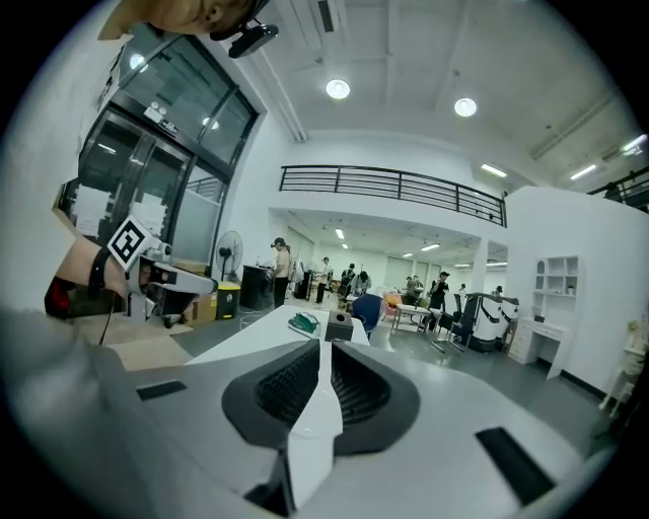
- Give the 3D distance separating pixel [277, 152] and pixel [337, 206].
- approximately 7.2 ft
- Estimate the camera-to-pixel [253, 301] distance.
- approximately 9.1 ft
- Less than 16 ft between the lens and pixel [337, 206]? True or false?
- true
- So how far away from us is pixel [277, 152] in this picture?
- approximately 11.0 ft
